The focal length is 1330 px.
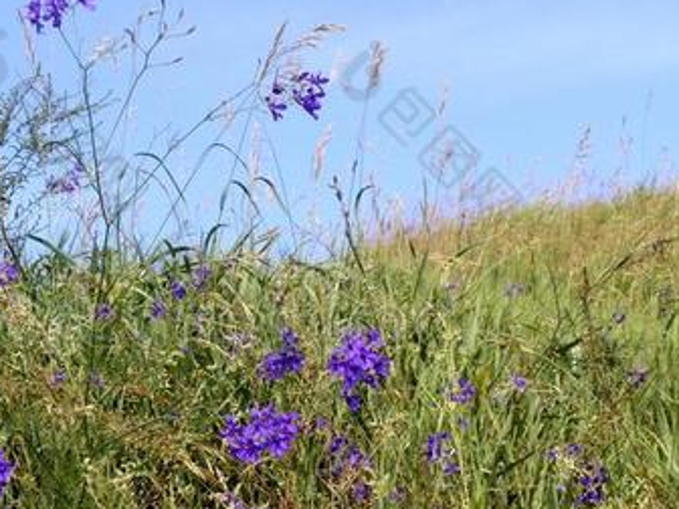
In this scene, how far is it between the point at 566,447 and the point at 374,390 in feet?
1.63

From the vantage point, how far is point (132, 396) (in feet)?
10.8

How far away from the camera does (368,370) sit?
3.11m

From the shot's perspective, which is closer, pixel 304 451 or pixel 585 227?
pixel 304 451

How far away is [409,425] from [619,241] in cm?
535

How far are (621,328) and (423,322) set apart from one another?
65.2 inches

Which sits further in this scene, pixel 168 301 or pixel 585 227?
pixel 585 227

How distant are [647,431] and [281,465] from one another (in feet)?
3.78

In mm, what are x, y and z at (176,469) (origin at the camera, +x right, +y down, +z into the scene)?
(-397, 526, 3210)

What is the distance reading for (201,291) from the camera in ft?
12.8

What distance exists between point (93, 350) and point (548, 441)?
4.00 feet

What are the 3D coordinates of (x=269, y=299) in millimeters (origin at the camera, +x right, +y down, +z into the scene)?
(-204, 133, 3871)

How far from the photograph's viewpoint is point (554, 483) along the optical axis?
317 cm

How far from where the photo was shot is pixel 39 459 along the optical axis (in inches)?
113

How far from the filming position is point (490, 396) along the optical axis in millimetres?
3561

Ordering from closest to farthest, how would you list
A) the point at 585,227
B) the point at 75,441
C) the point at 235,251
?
the point at 75,441 → the point at 235,251 → the point at 585,227

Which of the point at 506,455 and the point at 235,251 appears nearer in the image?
the point at 506,455

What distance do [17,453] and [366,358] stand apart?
856mm

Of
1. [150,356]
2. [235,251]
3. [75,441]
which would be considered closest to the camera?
[75,441]

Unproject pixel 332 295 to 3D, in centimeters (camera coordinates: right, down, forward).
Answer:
(-2, 12, 393)

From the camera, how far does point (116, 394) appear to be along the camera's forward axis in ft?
10.7

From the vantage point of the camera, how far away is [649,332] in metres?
5.46

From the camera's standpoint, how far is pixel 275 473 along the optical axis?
3.18 m
